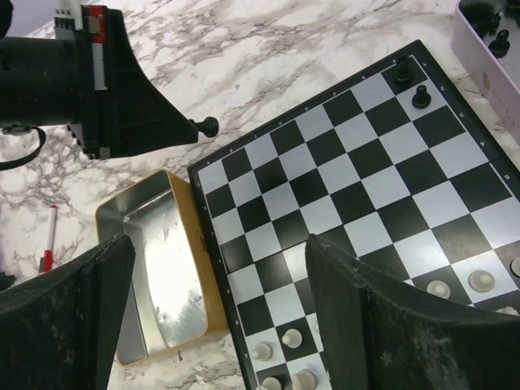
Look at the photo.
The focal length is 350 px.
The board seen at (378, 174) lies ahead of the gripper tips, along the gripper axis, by 14.3 cm.
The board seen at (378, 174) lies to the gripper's right.
